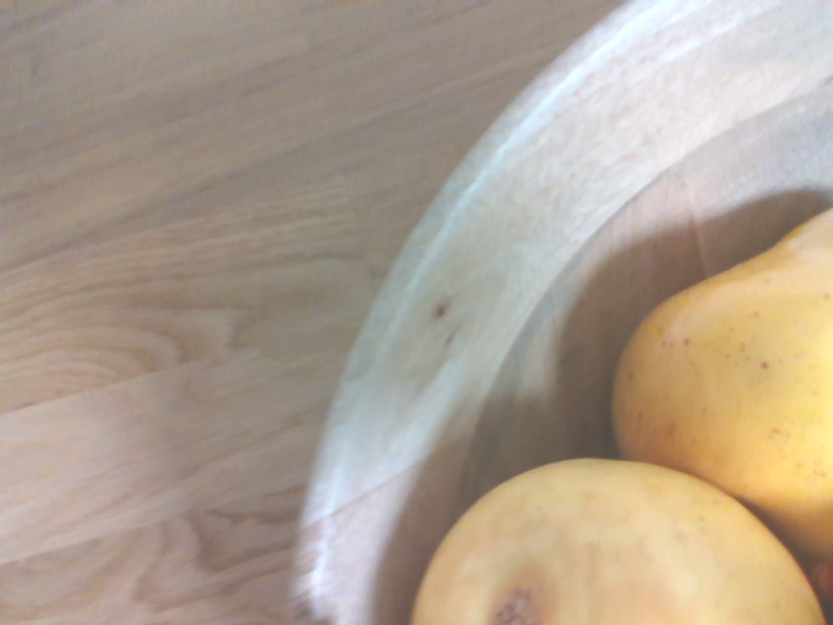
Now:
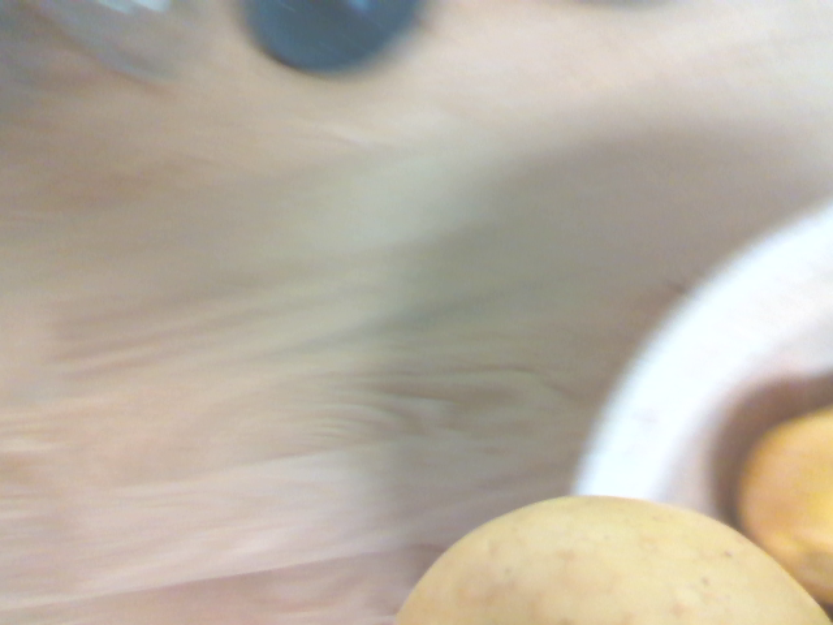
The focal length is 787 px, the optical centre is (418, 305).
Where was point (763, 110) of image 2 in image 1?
out of view
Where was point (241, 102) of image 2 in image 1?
out of view
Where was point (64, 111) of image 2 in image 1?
out of view
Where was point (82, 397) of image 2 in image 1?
out of view
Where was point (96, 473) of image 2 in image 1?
out of view
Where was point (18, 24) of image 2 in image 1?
out of view
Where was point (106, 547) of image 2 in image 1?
out of view
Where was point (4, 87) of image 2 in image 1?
out of view
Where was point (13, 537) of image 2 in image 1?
out of view
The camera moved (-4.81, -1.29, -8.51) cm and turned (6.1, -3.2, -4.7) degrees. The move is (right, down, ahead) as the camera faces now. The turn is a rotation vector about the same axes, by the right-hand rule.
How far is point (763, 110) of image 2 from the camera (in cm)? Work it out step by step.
Match in image 1: out of view, so can't triangulate
Depth by eye ≈ 31.1 cm
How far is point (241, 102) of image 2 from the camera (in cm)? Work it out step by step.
Match in image 1: out of view, so can't triangulate
Depth by eye ≈ 35.9 cm
